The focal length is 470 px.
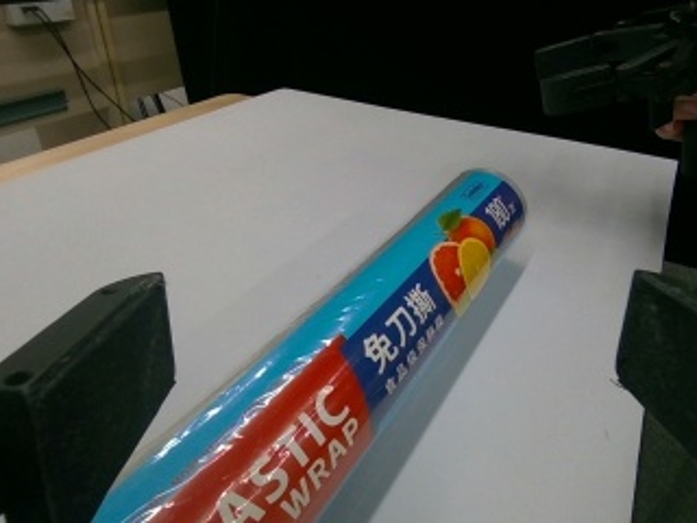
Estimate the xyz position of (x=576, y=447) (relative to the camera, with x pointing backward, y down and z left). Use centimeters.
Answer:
(-20.2, 8.0, -9.7)

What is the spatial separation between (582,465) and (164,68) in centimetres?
171.5

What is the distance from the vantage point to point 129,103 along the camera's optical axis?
150.4 cm

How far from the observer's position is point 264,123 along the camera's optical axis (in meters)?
0.543

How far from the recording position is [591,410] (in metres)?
0.218

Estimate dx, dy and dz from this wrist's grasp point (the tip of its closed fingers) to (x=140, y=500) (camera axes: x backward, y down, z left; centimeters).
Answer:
(-0.2, 5.1, 6.0)

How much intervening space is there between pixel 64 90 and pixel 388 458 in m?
1.516

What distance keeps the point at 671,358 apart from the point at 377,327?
0.116 m

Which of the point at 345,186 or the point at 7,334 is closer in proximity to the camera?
the point at 7,334

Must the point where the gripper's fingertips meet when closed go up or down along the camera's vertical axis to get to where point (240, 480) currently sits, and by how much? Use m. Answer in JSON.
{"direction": "down", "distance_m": 0.056}

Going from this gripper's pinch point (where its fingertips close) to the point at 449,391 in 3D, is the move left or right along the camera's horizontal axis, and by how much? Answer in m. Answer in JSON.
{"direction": "right", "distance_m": 0.040}

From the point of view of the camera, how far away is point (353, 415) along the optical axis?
0.540 ft

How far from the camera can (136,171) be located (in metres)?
0.429

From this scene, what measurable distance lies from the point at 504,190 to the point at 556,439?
14.6 centimetres

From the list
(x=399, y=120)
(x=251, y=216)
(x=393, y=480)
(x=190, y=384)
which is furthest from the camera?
(x=399, y=120)

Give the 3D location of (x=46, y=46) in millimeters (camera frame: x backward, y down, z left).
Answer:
(-1261, -582, 818)

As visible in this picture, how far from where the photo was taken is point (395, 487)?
0.185m

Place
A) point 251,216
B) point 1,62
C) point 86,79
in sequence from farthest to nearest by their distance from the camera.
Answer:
1. point 86,79
2. point 1,62
3. point 251,216

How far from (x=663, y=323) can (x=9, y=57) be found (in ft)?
5.079

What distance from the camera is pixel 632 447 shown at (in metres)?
0.202

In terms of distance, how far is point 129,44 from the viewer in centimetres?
144.5

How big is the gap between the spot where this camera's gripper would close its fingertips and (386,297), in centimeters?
8.6

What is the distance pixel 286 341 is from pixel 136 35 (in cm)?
160.2

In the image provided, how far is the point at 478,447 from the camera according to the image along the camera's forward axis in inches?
7.90

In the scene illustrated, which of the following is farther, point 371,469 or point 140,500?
point 371,469

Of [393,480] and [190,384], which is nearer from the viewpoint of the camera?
[393,480]

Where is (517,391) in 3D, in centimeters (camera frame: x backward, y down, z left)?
(-22.6, 6.2, -8.0)
